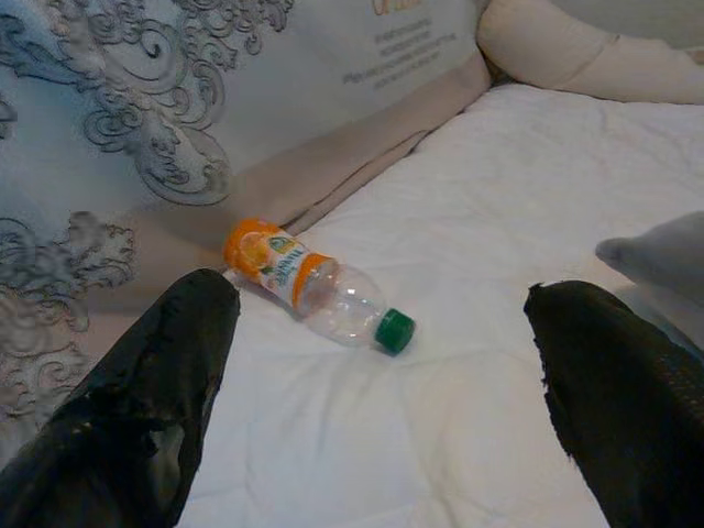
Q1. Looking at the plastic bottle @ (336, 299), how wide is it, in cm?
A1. 5.6 centimetres

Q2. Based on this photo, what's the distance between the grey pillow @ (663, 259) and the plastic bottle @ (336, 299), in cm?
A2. 24.1 centimetres

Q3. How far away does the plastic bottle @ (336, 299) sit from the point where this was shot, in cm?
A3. 36.2 centimetres

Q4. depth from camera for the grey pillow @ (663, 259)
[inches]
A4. 12.4 inches

